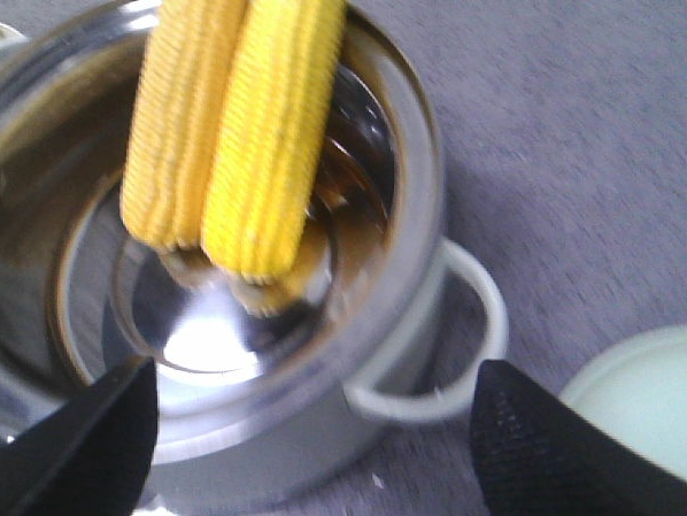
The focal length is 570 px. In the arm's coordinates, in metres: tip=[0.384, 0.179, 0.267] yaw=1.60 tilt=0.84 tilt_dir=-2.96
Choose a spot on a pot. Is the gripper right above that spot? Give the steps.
Pot: at (285, 376)
Going straight down, the gripper lands at: (375, 488)
Error right in the image ≈ -0.023 m
Error up in the image ≈ 0.027 m
Image right, in the arm's axes = (cos(yaw), sin(yaw)) = (cos(1.60), sin(1.60)) = (-0.029, 1.000)
Image up, in the arm's axes = (-sin(yaw), cos(yaw)) = (-1.000, -0.029)
Move = error right × image right + error up × image up = -0.023 × (-0.029, 1.000) + 0.027 × (-1.000, -0.029) = (-0.026, -0.024) m
New position = tip + move = (0.384, 0.179) + (-0.026, -0.024) = (0.358, 0.155) m
Distance to move = √((-0.026)² + (-0.024)²) = 0.035 m
Lined up (within 0.02 m)? 0.035 ≥ 0.02, so no
